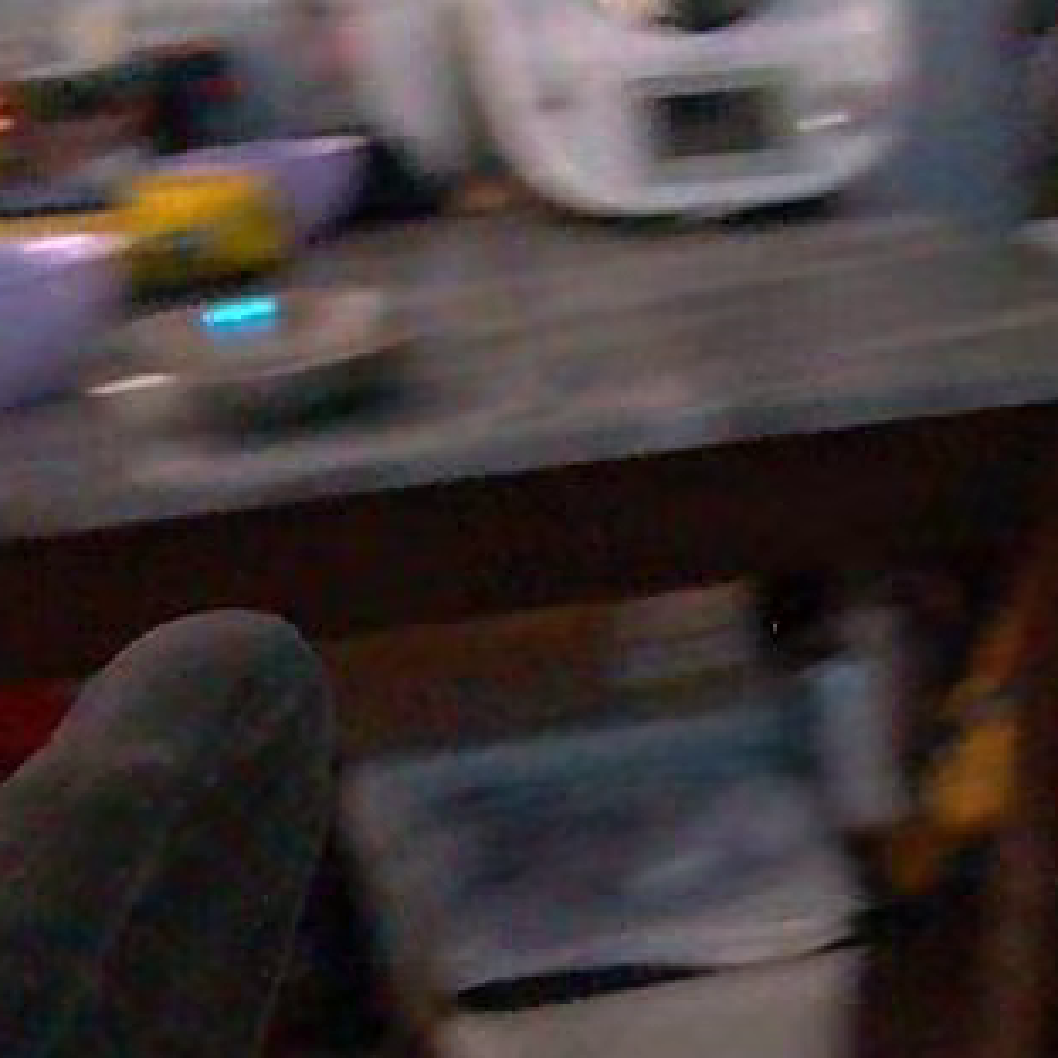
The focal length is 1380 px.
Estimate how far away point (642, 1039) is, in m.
0.988
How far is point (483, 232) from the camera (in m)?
0.939
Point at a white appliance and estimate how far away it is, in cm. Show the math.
Position in the image: (686, 22)
Edge pixels: (466, 13), (907, 13)
Span in the image = 907 - 466 = 441 px
Physical span: about 29.5 cm
Distance = focal length * physical span / span in the image = 1380 * 29.5 / 441 = 92.3 cm
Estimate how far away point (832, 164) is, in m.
0.893
